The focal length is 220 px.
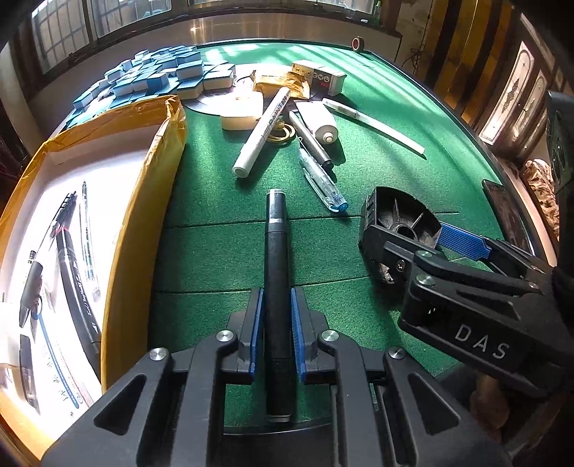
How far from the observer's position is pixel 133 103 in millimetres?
161

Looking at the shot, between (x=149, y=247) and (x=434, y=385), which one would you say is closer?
(x=434, y=385)

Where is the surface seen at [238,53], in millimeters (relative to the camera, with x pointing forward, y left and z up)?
(392, 91, 439)

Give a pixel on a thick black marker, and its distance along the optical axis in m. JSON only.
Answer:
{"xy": [275, 248], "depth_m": 0.130}

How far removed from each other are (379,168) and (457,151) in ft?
0.641

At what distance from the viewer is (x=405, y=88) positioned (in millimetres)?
344

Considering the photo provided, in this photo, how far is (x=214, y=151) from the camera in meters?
0.191

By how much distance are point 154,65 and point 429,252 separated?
1.550 ft

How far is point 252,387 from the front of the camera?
102mm

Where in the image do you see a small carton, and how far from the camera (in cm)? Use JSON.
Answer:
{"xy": [319, 77], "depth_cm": 25.0}

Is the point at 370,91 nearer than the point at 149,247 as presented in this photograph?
No

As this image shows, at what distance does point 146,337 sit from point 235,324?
61 mm

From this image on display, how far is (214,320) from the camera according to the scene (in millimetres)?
120

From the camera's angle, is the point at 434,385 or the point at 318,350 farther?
the point at 318,350

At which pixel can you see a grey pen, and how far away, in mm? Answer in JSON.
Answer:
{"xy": [312, 140], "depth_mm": 187}

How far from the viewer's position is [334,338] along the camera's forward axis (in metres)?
0.077

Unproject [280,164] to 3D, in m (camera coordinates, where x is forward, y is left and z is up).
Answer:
(0.184, -0.003, 0.062)

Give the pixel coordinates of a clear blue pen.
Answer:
(323, 183)

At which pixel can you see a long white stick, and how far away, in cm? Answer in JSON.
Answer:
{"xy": [373, 124], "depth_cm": 22.5}

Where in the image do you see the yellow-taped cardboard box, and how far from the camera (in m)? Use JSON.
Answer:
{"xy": [144, 201], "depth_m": 0.106}

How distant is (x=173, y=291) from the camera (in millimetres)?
127

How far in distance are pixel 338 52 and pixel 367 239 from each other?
617 millimetres

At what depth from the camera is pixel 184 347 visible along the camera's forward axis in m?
0.110
